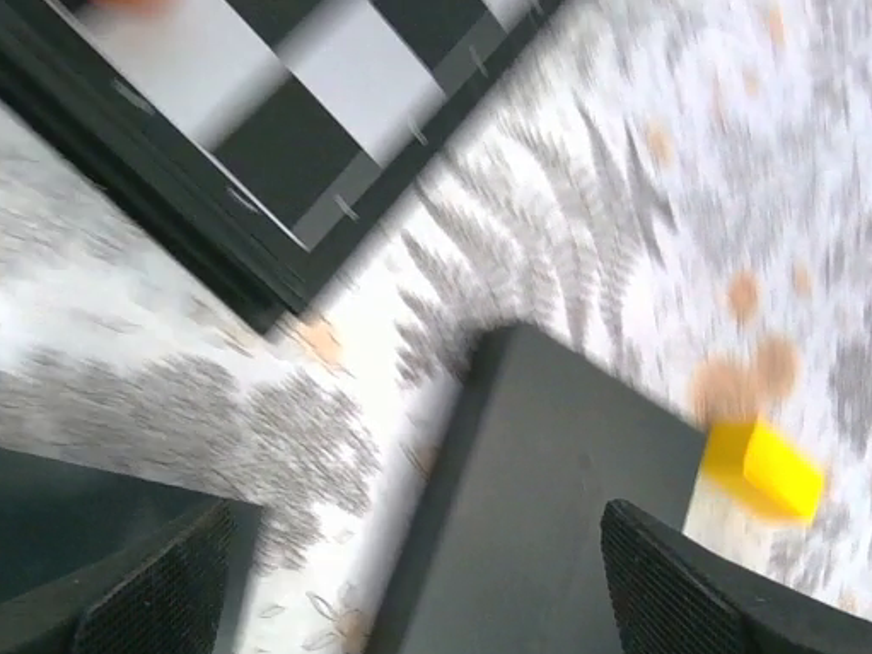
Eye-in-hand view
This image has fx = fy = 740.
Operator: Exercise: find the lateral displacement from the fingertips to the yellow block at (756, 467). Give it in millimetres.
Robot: Right by 137 millimetres.
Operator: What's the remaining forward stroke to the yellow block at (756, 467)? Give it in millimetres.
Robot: 97 millimetres.
